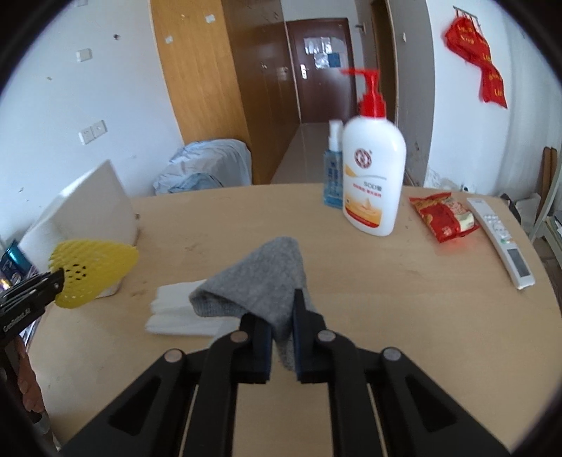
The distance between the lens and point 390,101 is 1.971 meters.
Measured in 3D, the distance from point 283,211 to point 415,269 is 0.206 meters.
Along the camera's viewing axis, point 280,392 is 0.148 meters out.
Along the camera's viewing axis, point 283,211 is 0.330 meters out.
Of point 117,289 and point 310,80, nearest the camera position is point 117,289.
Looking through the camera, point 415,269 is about 0.214 meters away.
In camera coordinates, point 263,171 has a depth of 1.754 meters.
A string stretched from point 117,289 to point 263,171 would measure 1.638 meters.
